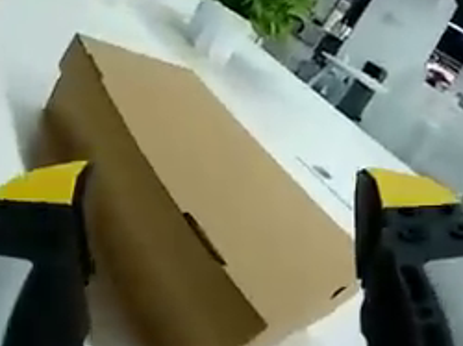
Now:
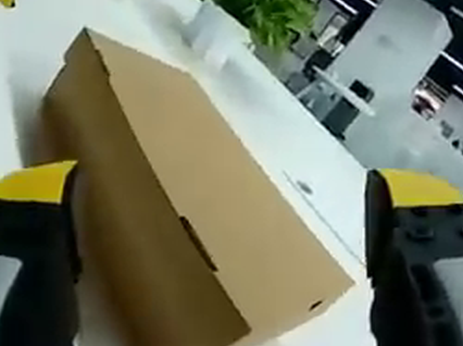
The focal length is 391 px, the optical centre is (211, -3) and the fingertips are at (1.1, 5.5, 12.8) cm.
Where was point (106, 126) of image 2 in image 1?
[106, 129]
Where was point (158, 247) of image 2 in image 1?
[163, 245]
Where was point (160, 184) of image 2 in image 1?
[161, 182]
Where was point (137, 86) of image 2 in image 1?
[135, 86]
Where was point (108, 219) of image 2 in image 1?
[112, 222]
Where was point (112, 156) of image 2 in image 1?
[113, 158]
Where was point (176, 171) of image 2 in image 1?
[178, 168]
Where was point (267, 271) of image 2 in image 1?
[282, 261]
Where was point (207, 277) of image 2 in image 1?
[216, 272]
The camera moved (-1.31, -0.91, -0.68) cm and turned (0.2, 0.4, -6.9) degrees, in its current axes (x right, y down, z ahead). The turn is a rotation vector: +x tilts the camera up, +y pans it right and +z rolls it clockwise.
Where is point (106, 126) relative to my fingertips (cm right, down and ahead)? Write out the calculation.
In image 1: (106, 129)
Lens distortion: too large to triangulate
Depth ≈ 27.6 cm
Right of the camera ≈ -7.9 cm
Down from the camera ≈ 9.7 cm
Offset = (right, down, depth) − fingertips = (-7.9, 9.7, 27.6) − (1.1, 5.5, 12.8) = (-9.0, 4.2, 14.8) cm
If I closed now, would that point be between the fingertips? no
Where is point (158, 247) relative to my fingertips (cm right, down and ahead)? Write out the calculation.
In image 1: (163, 245)
Lens distortion: too large to triangulate
Depth ≈ 19.6 cm
Right of the camera ≈ -3.2 cm
Down from the camera ≈ 14.8 cm
Offset = (right, down, depth) − fingertips = (-3.2, 14.8, 19.6) − (1.1, 5.5, 12.8) = (-4.3, 9.3, 6.8) cm
If I closed now, would that point be between the fingertips? no
